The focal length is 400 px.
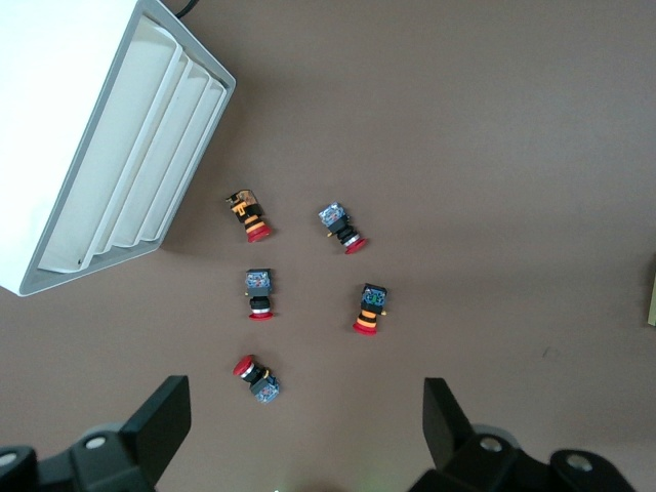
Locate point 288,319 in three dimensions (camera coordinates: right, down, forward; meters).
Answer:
(-0.069, 0.112, 0.644)

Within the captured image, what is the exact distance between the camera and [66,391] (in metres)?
0.67

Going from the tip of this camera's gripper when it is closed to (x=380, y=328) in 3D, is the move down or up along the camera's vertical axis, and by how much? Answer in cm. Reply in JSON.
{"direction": "down", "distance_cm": 6.4}

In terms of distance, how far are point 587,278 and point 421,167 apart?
0.32 metres

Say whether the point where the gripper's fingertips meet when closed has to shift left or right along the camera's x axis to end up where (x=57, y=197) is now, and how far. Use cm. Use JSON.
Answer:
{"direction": "left", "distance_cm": 21.9}

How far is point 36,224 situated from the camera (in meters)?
0.33

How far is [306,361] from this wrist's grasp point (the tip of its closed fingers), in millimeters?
507

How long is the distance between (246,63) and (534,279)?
0.56 meters

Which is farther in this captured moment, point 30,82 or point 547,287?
point 547,287

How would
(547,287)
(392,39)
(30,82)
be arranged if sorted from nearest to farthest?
(30,82)
(392,39)
(547,287)

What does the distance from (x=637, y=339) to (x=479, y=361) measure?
259 millimetres

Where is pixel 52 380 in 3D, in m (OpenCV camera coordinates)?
(-0.471, 0.221, 0.666)

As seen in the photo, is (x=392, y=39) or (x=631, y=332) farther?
(x=631, y=332)

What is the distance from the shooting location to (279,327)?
64.7cm

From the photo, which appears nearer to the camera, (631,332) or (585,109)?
(585,109)

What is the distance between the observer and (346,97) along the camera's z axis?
0.59m

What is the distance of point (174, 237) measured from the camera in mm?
625

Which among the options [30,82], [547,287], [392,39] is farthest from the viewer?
[547,287]

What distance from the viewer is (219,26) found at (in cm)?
57.5

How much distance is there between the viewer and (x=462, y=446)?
0.355ft

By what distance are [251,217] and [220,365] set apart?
0.844 feet

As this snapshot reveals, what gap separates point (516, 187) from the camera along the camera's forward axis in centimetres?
60.8

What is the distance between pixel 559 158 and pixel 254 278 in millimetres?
498

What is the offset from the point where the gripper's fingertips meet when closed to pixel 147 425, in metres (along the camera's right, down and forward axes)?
(-0.044, -0.010, -0.048)

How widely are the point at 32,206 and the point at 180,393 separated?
287mm

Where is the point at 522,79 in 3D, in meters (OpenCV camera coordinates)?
(0.282, -0.253, 0.583)

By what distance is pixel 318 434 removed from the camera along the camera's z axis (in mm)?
676
